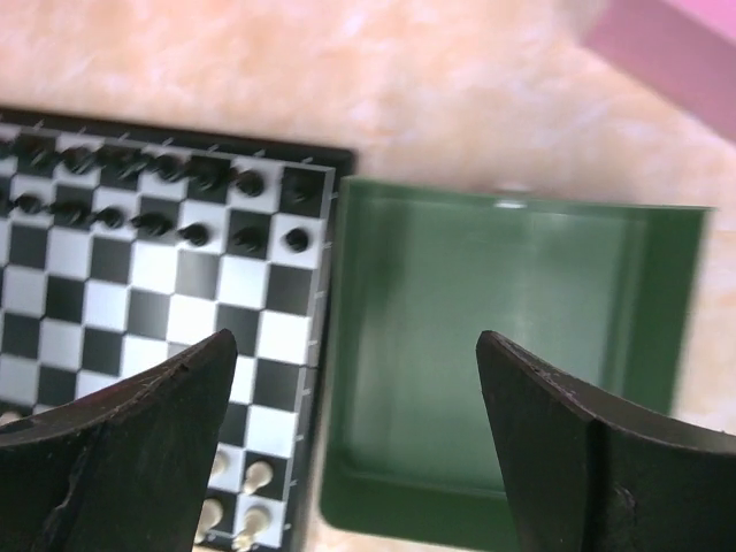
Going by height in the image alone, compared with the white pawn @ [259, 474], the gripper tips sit higher.
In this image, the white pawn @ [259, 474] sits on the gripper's left.
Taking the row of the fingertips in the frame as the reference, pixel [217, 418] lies below it.
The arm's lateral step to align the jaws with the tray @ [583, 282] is 0.141 m right.
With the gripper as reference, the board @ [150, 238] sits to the left.
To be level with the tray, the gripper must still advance 0.101 m.
